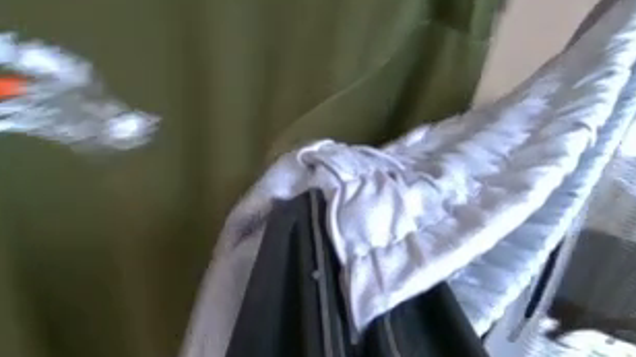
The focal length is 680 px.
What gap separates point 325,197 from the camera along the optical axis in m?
0.107

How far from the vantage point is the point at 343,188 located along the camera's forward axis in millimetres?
108

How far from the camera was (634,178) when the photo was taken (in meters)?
0.895

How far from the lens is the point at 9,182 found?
1.254 ft

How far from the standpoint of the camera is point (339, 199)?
4.18 inches

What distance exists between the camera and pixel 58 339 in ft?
1.550
